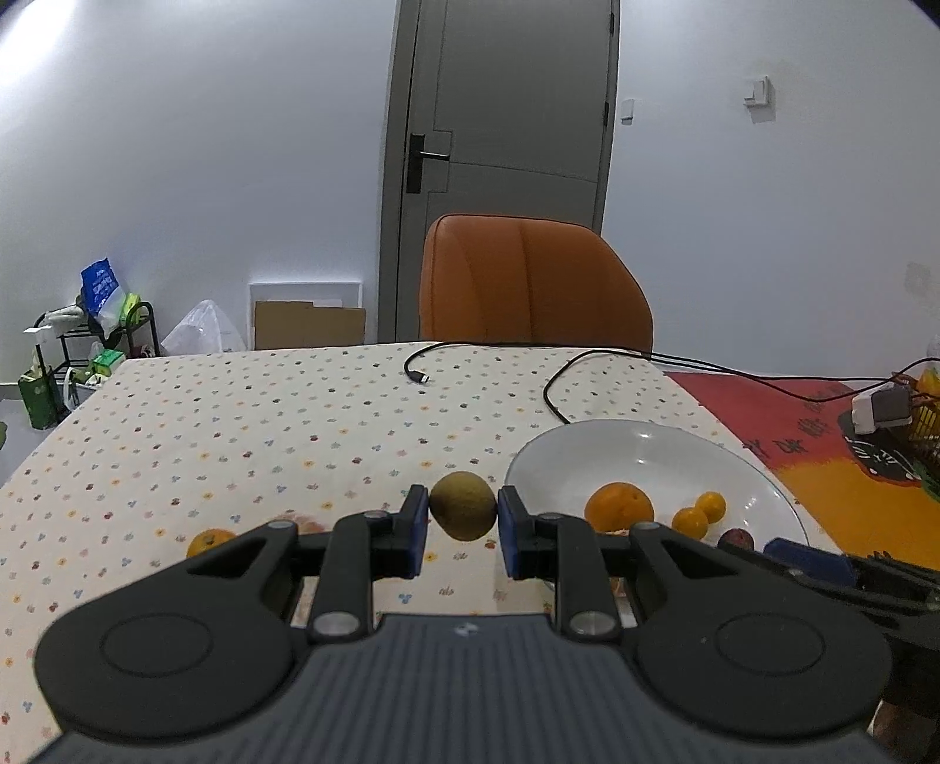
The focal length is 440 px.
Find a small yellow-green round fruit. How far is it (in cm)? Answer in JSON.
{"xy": [462, 497], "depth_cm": 14.2}
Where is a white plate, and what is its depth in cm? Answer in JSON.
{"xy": [559, 468], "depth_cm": 28.9}
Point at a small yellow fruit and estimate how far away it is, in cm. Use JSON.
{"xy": [709, 502], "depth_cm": 26.1}
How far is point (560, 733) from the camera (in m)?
0.038
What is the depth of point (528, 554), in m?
0.100
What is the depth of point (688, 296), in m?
1.178
